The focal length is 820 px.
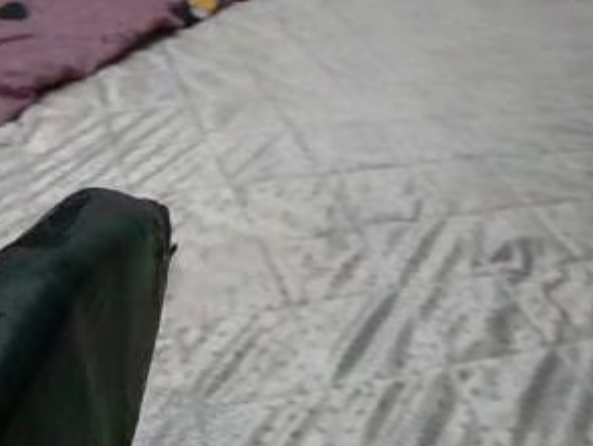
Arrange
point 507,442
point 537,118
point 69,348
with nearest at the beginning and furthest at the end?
point 69,348, point 507,442, point 537,118

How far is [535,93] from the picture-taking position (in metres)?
1.007

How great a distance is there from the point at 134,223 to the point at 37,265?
18 mm

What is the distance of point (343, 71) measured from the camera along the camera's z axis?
1.034 meters

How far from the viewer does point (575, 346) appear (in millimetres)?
639

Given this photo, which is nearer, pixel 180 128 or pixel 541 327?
pixel 541 327

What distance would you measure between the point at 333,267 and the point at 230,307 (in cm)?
9.9

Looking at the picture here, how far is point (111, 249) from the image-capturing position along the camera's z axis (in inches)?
3.31

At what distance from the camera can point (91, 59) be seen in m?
1.005

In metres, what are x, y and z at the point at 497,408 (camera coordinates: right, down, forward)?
(0.143, 0.131, 0.585)

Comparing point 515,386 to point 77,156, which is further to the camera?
point 77,156

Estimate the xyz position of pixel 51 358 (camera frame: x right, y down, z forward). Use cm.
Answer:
(-1.9, 1.1, 6.9)

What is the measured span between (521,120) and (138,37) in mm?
491

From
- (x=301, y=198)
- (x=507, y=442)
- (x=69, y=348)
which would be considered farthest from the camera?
(x=301, y=198)

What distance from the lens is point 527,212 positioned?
0.789 meters

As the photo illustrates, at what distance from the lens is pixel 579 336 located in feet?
2.133

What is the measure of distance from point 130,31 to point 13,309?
40.93 inches

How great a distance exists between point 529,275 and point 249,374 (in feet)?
0.875

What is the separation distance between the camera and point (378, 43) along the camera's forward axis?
1.115m

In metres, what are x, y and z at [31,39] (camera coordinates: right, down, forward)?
(-0.320, -0.224, 1.027)

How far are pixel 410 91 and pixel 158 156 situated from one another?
1.074 feet

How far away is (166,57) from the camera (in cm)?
104.3

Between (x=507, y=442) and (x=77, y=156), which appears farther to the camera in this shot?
(x=77, y=156)
